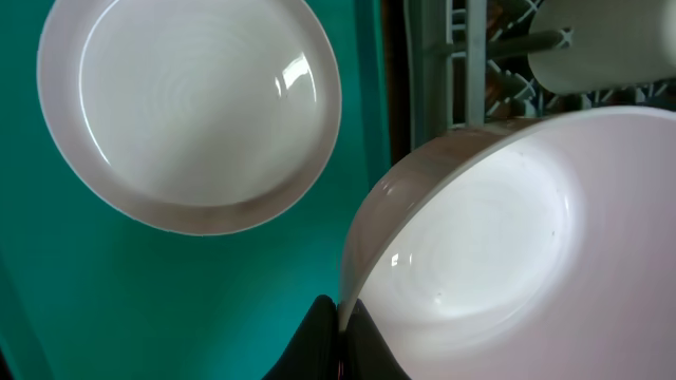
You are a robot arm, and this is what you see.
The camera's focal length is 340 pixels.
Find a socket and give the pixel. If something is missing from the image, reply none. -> none
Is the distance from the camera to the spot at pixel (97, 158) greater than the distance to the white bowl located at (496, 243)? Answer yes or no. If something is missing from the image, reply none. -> Yes
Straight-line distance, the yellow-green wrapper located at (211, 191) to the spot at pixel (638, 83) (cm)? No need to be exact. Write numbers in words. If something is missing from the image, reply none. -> none
